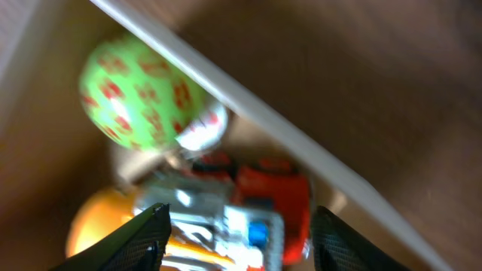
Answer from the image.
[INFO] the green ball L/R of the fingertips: left
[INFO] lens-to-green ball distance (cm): 12
